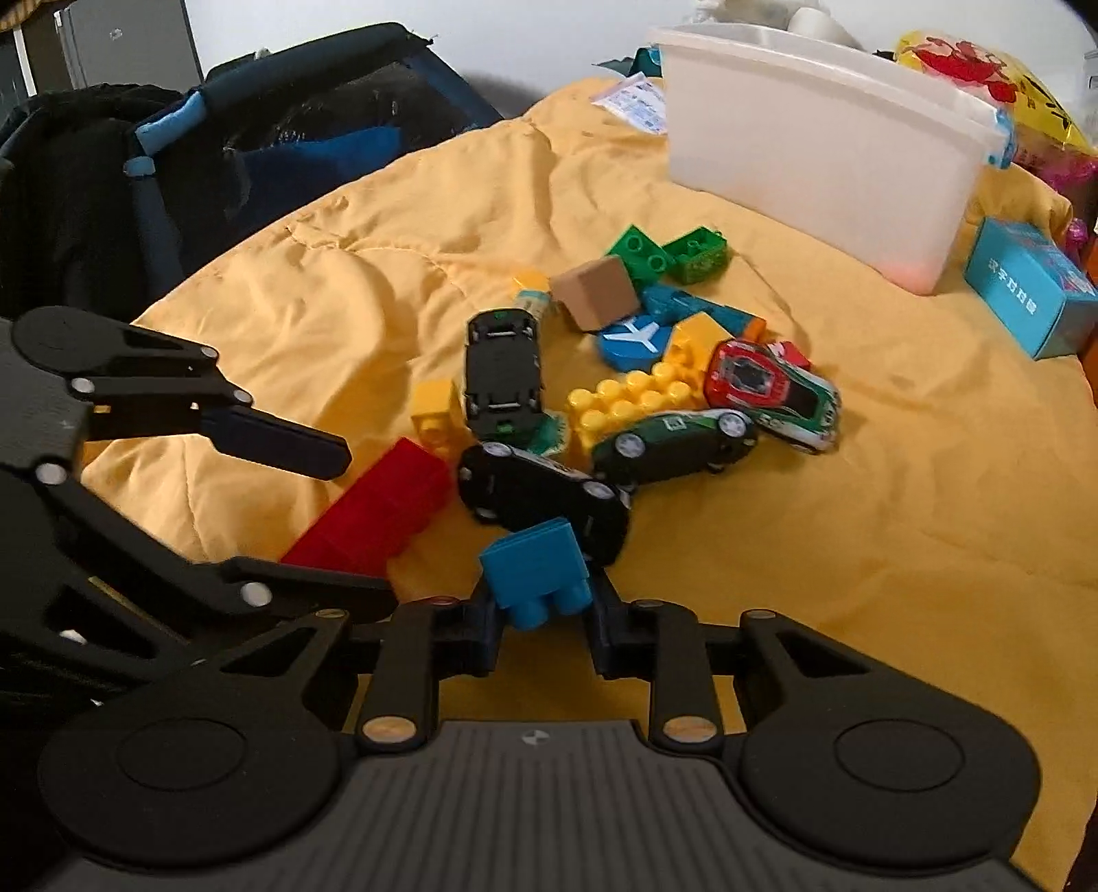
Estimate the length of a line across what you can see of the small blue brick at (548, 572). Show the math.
Physical size ≈ 2.2 cm
Opposite edges: (490, 592), (585, 560)
Apparent size = √((585 − 490)² + (592 − 560)²) = 100 px
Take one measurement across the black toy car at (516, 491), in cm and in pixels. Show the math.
Physical size ≈ 6.4 cm
Opposite edges: (457, 469), (626, 534)
Apparent size = √((626 − 457)² + (534 − 469)²) = 181 px
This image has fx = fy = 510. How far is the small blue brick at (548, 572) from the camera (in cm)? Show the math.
Depth = focal length × physical size / apparent size = 510 × 2.2 / 100 = 11.2 cm
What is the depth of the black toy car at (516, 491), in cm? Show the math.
Depth = focal length × physical size / apparent size = 510 × 6.4 / 181 = 18.0 cm
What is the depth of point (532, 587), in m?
0.112
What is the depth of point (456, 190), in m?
0.368
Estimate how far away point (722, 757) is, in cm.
5.3
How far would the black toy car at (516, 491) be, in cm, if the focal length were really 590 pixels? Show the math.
Depth = focal length × physical size / apparent size = 590 × 6.4 / 181 = 20.9 cm
